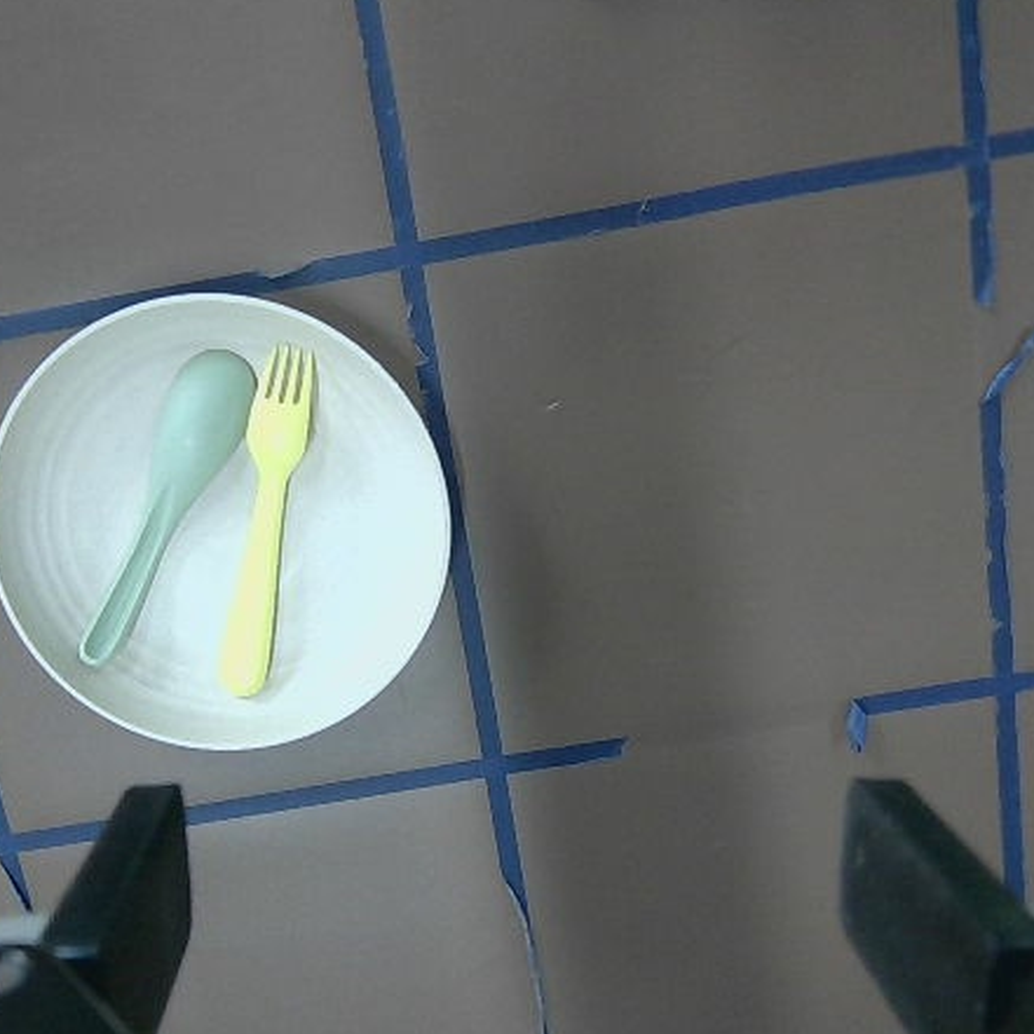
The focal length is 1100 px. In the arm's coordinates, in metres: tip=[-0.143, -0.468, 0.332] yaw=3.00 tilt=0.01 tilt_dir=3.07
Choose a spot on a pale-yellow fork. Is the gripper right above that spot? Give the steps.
Pale-yellow fork: pixel (263, 528)
Spot straight below the gripper: (467, 475)
Error right in the image ≈ -0.089 m
Error up in the image ≈ -0.020 m
Image right, in the arm's axes = (cos(yaw), sin(yaw)) = (cos(3.00), sin(3.00)) = (-0.990, 0.141)
Image up, in the arm's axes = (-sin(yaw), cos(yaw)) = (-0.141, -0.990)
Move = error right × image right + error up × image up = -0.089 × (-0.990, 0.141) + (-0.020) × (-0.141, -0.990) = (0.091, 0.007) m
Goal = tip + move = (-0.143, -0.468) + (0.091, 0.007) = (-0.052, -0.461) m
Distance to move = √(0.091² + 0.007²) = 0.091 m
Lined up (within 0.02 m)? 0.091 ≥ 0.02, so no
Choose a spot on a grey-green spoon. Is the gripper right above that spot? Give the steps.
Grey-green spoon: pixel (160, 505)
Spot straight below the gripper: (467, 475)
Error right in the image ≈ -0.133 m
Error up in the image ≈ -0.009 m
Image right, in the arm's axes = (cos(yaw), sin(yaw)) = (cos(3.00), sin(3.00)) = (-0.990, 0.141)
Image up, in the arm's axes = (-sin(yaw), cos(yaw)) = (-0.141, -0.990)
Move = error right × image right + error up × image up = -0.133 × (-0.990, 0.141) + (-0.009) × (-0.141, -0.990) = (0.133, -0.010) m
Goal = tip + move = (-0.143, -0.468) + (0.133, -0.010) = (-0.010, -0.478) m
Distance to move = √(0.133² + (-0.010)²) = 0.133 m
Lined up (within 0.02 m)? 0.133 ≥ 0.02, so no
